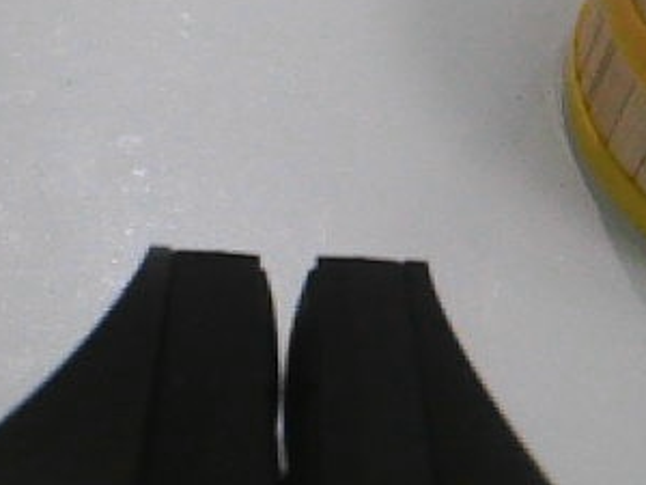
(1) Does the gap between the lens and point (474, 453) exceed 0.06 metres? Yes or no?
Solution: yes
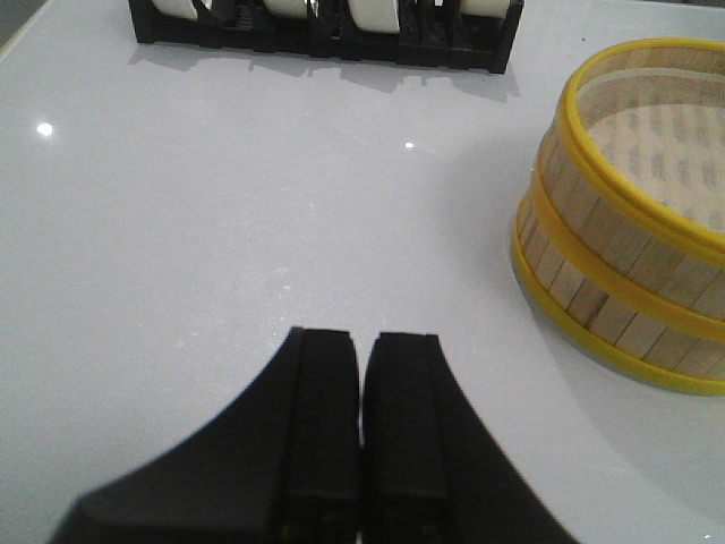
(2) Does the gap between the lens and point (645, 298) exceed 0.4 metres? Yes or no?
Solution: no
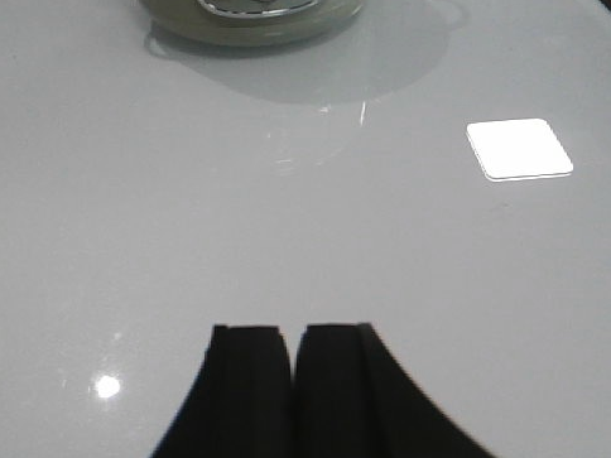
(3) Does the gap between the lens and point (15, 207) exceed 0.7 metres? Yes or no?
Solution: no
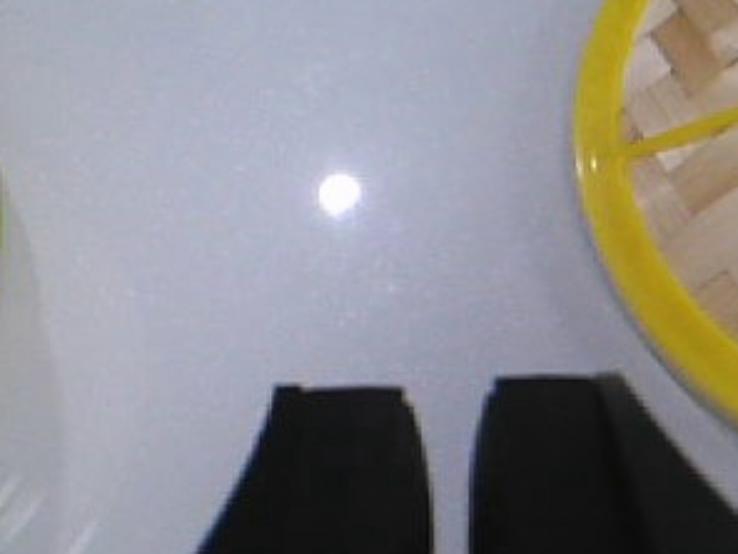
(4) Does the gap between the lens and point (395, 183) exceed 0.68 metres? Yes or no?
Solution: no
